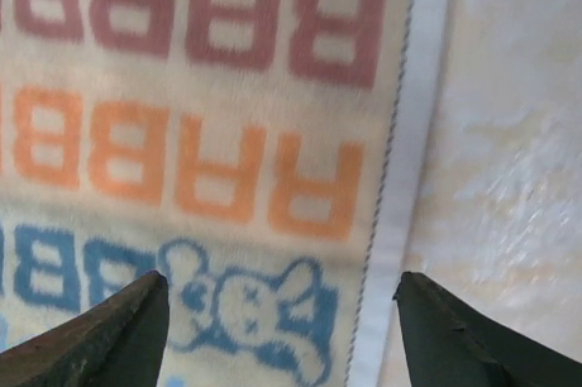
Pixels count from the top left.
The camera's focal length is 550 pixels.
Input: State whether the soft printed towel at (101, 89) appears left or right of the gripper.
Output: It's left for the soft printed towel.
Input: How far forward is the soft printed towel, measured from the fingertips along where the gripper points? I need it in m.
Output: Something like 0.107m.
